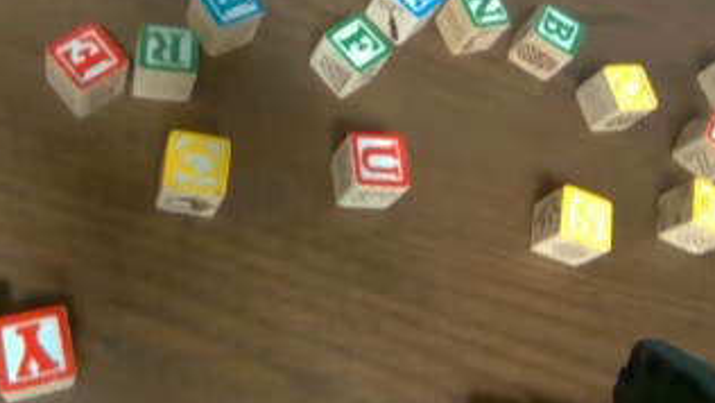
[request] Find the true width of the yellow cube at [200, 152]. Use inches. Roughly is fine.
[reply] About 1 in.
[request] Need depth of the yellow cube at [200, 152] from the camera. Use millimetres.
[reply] About 353 mm.
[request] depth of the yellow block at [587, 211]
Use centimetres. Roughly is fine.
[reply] About 39 cm.
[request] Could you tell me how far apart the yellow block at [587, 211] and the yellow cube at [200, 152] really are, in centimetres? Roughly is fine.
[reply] About 21 cm.
